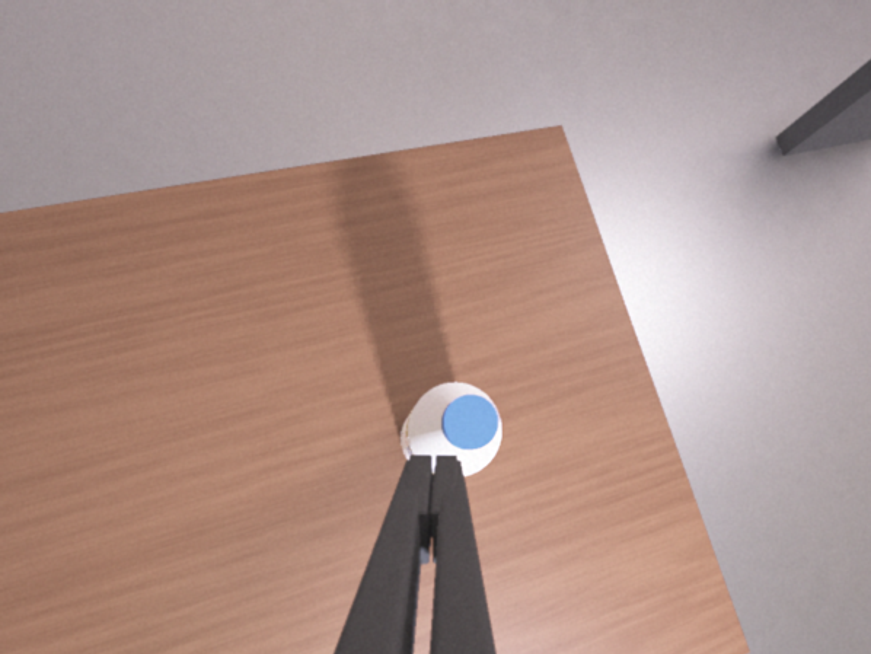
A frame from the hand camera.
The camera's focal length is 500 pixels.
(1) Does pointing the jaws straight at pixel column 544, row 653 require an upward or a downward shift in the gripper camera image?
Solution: down
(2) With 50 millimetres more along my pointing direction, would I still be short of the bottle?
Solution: Yes
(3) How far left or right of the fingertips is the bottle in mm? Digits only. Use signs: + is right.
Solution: 6
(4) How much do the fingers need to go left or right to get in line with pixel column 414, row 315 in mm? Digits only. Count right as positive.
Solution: -38
